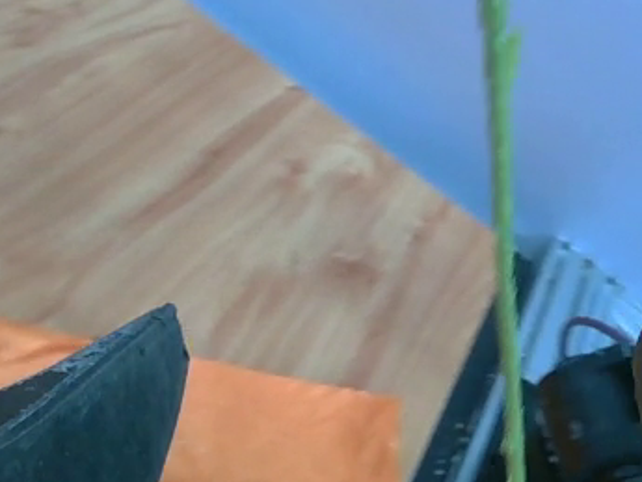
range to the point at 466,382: 24.6 in
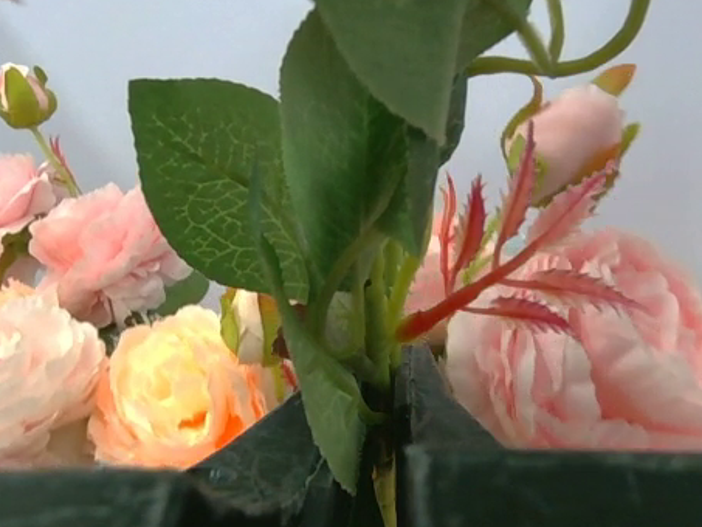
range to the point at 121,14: 24.0 in
